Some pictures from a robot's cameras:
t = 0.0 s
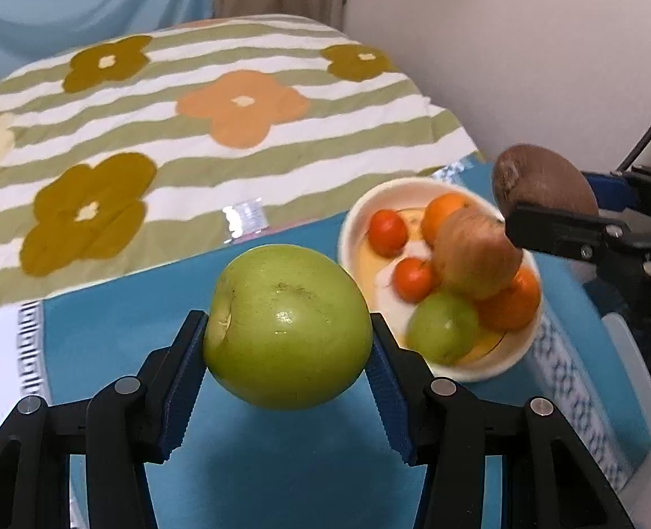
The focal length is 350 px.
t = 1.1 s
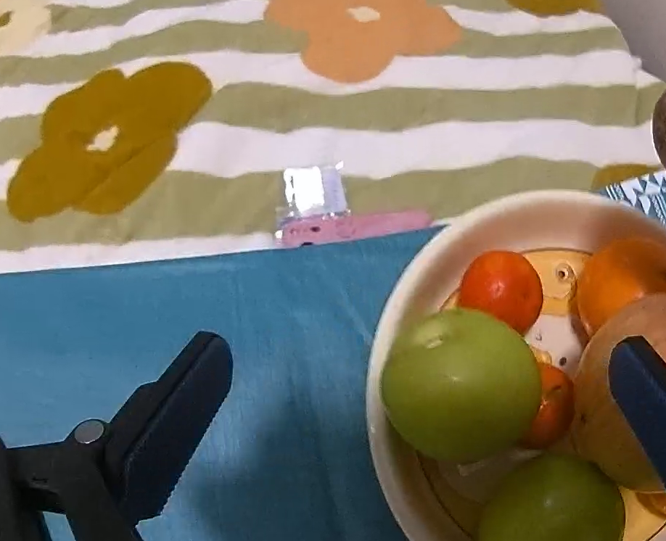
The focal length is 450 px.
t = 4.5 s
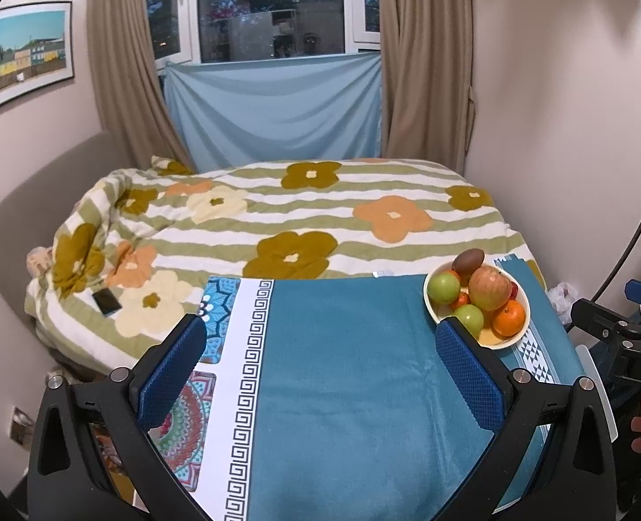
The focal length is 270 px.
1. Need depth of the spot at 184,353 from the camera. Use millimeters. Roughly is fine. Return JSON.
{"answer_mm": 88}
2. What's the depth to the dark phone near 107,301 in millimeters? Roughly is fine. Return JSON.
{"answer_mm": 666}
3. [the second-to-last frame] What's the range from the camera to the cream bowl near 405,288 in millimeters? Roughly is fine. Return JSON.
{"answer_mm": 171}
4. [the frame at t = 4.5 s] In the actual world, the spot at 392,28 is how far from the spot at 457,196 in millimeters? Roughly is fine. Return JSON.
{"answer_mm": 927}
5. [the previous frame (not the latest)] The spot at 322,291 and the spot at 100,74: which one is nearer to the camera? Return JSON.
{"answer": "spot at 322,291"}
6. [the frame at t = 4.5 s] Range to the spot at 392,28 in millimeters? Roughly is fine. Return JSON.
{"answer_mm": 959}
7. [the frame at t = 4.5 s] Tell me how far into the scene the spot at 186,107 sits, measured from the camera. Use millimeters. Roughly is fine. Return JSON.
{"answer_mm": 1292}
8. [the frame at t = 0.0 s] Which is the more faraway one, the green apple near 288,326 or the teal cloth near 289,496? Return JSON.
{"answer": "teal cloth"}
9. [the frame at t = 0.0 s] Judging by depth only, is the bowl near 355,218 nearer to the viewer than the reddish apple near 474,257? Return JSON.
{"answer": false}
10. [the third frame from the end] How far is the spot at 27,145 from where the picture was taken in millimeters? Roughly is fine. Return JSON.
{"answer_mm": 535}
